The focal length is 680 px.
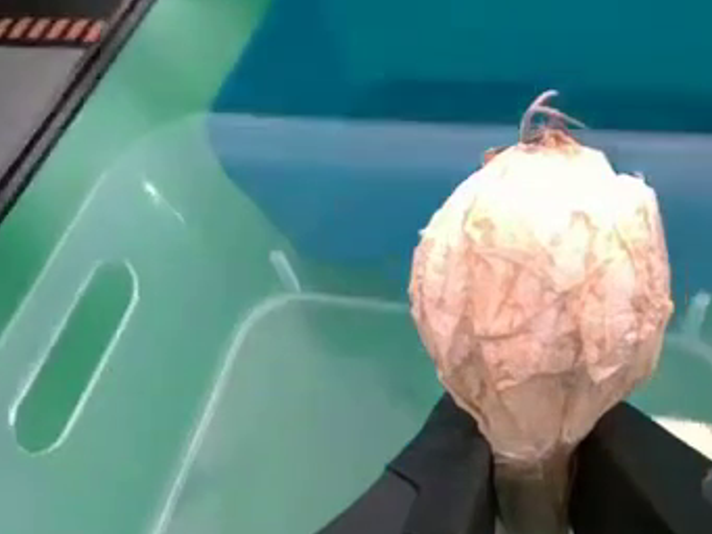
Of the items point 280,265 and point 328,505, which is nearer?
point 328,505

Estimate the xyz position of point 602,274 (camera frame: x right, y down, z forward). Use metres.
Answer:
(0.030, 0.001, 0.079)

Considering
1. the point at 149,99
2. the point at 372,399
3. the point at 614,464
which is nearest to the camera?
the point at 614,464

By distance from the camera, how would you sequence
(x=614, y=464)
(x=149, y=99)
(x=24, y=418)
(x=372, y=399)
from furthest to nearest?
(x=149, y=99), (x=372, y=399), (x=24, y=418), (x=614, y=464)

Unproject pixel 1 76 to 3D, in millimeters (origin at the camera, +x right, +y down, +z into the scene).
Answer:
(-967, -523, 2047)

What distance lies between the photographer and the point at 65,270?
0.20 metres

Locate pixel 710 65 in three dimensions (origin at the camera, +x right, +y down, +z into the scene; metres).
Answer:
(0.150, -0.086, 0.274)

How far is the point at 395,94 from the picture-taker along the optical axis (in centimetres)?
32.9

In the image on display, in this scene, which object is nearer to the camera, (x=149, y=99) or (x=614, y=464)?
(x=614, y=464)

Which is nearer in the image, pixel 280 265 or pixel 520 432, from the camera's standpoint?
pixel 520 432

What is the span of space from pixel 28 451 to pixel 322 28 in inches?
8.07

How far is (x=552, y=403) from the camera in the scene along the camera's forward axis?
3.12 inches

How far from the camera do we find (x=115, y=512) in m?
0.21

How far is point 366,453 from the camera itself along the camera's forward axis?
22.4 cm

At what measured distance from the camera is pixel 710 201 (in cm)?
18.1

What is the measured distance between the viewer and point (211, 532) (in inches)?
8.68

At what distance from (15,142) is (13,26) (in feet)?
7.17

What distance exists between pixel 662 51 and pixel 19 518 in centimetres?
28.4

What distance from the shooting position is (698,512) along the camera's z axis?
60 millimetres

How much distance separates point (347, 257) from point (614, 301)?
0.18 metres

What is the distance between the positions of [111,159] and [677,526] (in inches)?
13.26

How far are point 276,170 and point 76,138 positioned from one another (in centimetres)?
18.0

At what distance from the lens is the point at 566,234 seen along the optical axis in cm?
8.0
